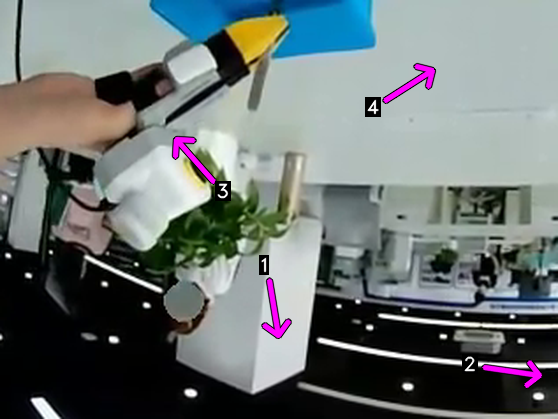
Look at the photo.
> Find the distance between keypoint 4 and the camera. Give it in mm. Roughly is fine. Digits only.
405
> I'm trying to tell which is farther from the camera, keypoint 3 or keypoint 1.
keypoint 1
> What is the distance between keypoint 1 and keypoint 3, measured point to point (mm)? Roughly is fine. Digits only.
3266
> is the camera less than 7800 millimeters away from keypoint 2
yes
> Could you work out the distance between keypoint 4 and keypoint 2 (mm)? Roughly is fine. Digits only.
4722
